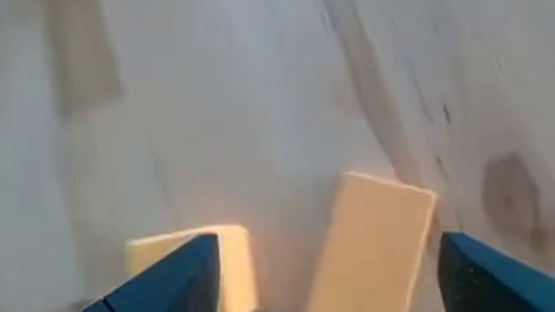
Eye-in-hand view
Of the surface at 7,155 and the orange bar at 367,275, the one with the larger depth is the surface at 7,155.
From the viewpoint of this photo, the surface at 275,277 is 18.2 cm away.
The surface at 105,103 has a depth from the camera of 20.9 cm.
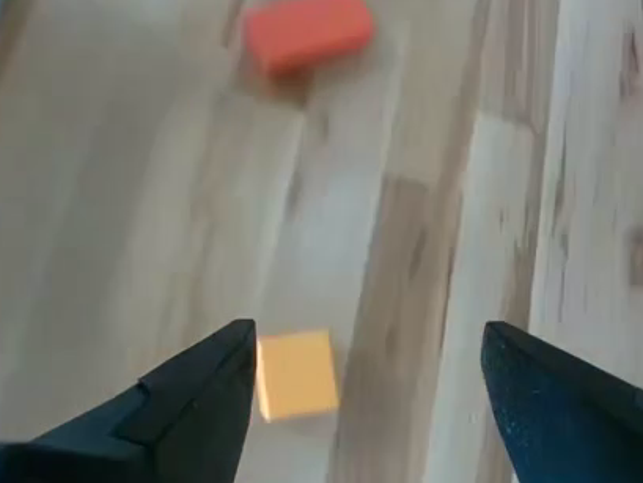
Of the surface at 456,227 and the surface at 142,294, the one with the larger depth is the surface at 456,227.
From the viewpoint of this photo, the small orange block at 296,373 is 19.2 cm away.
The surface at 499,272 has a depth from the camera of 25.1 cm.
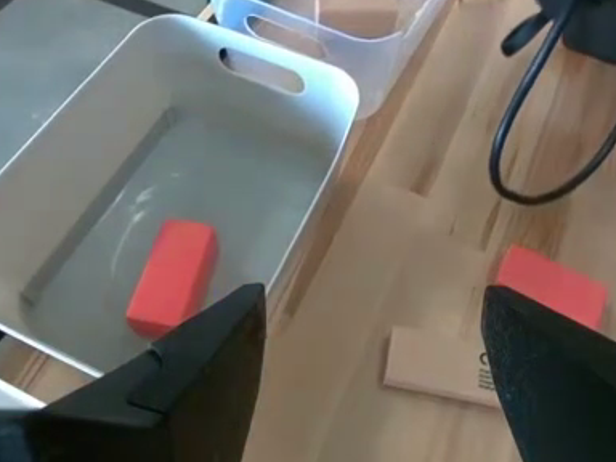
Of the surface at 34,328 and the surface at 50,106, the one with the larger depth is the surface at 50,106.
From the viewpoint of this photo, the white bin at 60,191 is 29.2 cm away.
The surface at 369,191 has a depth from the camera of 33.9 cm.
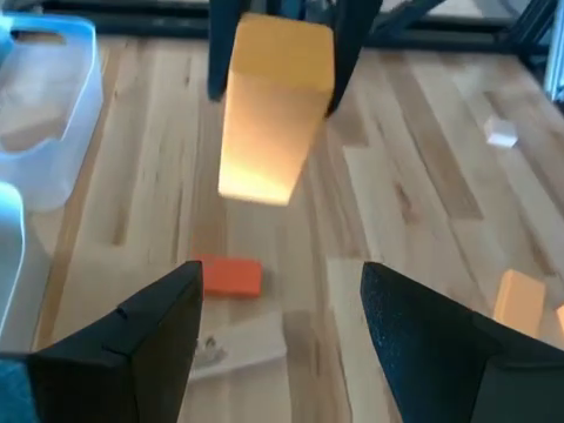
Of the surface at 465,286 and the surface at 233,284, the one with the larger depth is the surface at 465,286.
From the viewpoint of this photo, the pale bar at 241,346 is 28.7 cm away.
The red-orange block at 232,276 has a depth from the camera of 30.5 cm.
